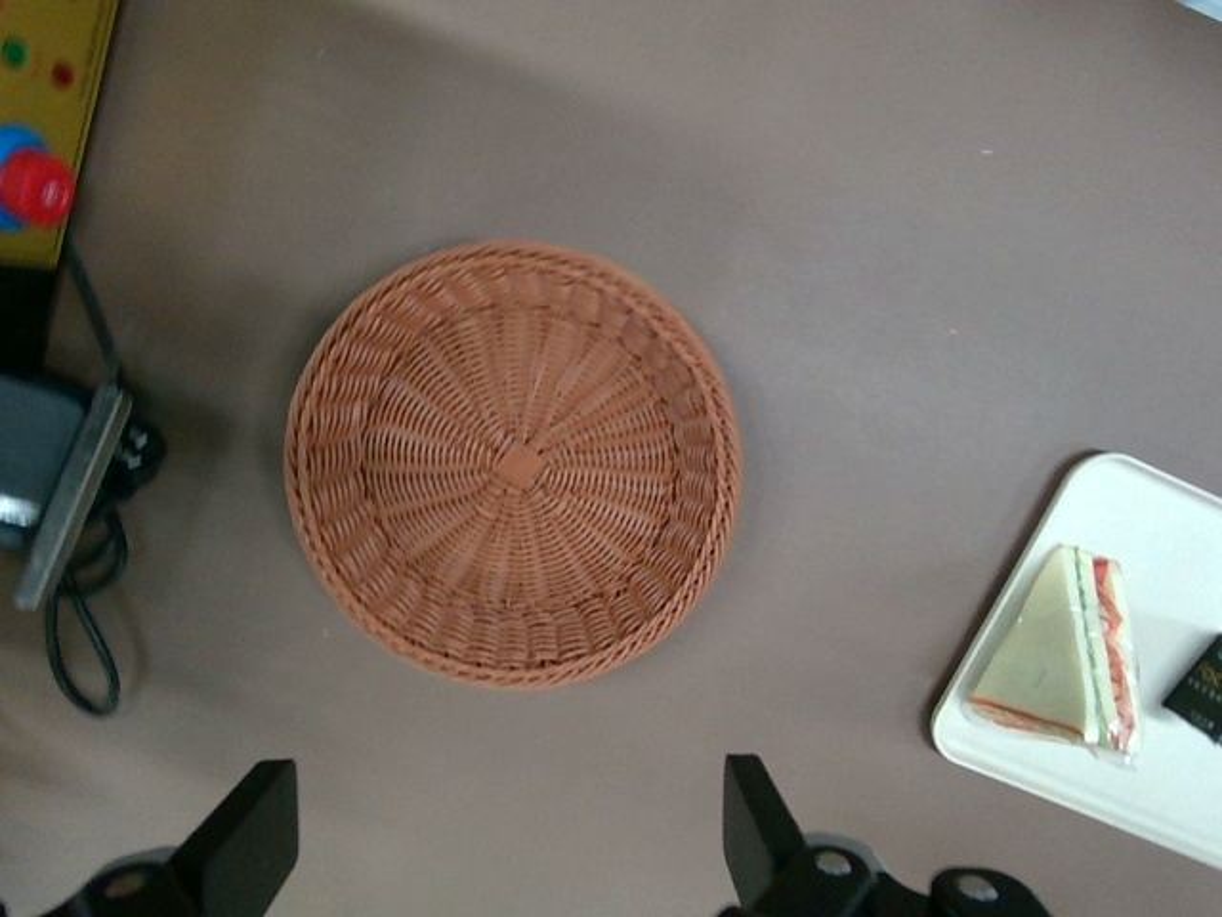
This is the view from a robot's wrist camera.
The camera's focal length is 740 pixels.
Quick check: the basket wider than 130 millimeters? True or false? True.
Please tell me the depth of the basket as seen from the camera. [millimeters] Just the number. 514
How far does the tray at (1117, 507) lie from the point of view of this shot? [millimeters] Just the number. 550
